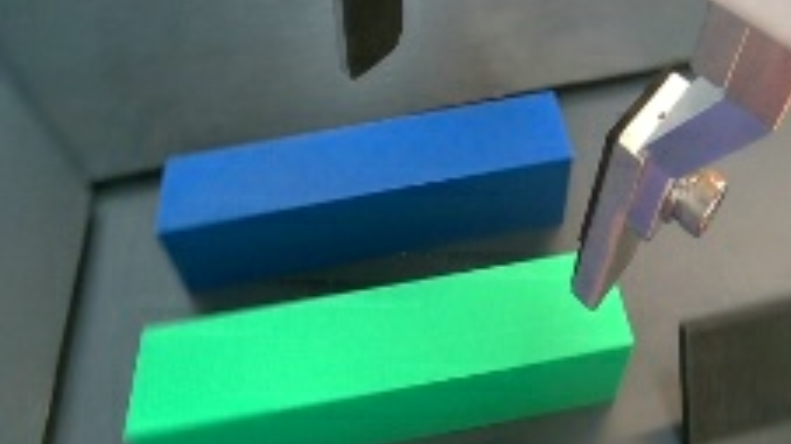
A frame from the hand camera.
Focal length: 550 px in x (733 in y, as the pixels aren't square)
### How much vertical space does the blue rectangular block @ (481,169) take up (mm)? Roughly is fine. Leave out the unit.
38

